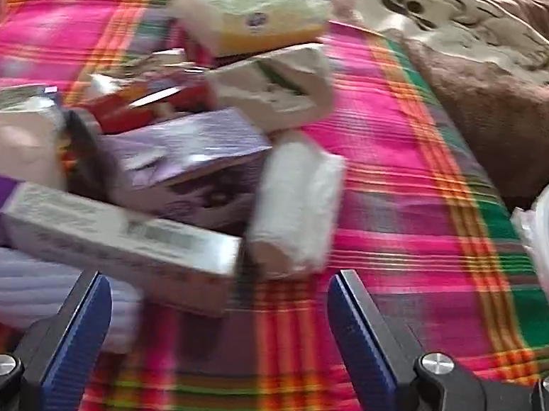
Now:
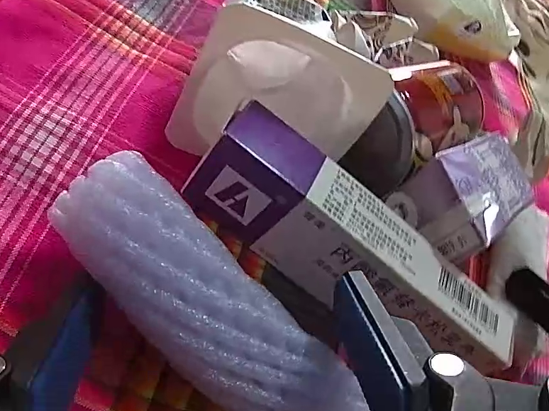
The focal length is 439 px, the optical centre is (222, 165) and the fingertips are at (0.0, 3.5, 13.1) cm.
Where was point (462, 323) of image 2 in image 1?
[152, 255]
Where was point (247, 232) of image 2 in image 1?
[3, 245]
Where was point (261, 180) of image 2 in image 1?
out of view
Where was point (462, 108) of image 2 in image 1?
[174, 100]
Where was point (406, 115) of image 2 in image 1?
[95, 127]
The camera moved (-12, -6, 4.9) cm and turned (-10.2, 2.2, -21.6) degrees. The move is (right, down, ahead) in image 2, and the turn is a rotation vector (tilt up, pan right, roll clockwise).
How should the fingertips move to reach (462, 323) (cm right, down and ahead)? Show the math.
Match in image 1: (152, 255)
Lens distortion: too large to triangulate
Estimated depth ≈ 12.2 cm
Right of the camera ≈ 7.9 cm
Down from the camera ≈ 5.2 cm
From the fingertips = (right, down, depth) - fingertips = (7.9, 5.2, 12.2) - (0.0, 3.5, 13.1) = (7.9, 1.7, -0.9) cm
If I closed now, would that point be between the fingertips? no
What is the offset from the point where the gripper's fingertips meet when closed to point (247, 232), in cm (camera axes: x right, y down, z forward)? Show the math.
Match in image 1: (3, 245)
Lens distortion: too large to triangulate
Estimated depth ≈ 13.8 cm
Right of the camera = (x - centre x) × depth / focal length = (247 - 222) × 13.8 / 439 = 0.8 cm
Down from the camera = (y - centre y) × depth / focal length = (232 - 165) × 13.8 / 439 = 2.1 cm
From the fingertips = (right, down, depth) - fingertips = (0.8, 2.1, 13.8) - (0.0, 3.5, 13.1) = (0.8, -1.4, 0.7) cm
If I closed now, would that point be between the fingertips? maybe
